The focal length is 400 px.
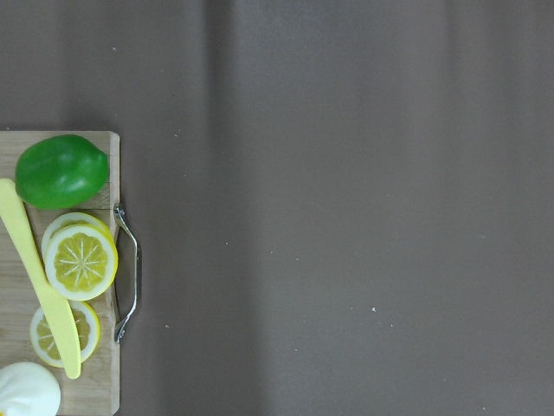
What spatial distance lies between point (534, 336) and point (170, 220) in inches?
12.67

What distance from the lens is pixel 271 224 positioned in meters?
0.340

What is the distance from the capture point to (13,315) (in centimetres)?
33.2

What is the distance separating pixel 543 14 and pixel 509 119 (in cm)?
9.1

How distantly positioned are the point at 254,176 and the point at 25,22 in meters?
0.240

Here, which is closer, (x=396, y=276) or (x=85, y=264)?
(x=85, y=264)

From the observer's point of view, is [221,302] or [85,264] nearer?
[85,264]

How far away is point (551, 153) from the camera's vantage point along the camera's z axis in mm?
330

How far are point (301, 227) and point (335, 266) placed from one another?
0.044m

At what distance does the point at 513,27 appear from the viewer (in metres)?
0.329

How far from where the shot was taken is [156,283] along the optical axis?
0.344 m

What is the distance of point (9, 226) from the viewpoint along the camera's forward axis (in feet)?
1.054

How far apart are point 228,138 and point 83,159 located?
0.113 meters

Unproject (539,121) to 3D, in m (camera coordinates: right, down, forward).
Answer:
(0.217, -0.070, 0.329)

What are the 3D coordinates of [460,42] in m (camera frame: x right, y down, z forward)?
(0.152, -0.136, 0.331)

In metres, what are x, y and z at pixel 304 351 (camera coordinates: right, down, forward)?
(0.023, 0.123, 0.341)

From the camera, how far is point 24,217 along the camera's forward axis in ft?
1.059

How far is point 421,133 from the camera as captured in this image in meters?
0.333

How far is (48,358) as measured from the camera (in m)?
0.328

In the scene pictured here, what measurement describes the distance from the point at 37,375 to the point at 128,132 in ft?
0.693
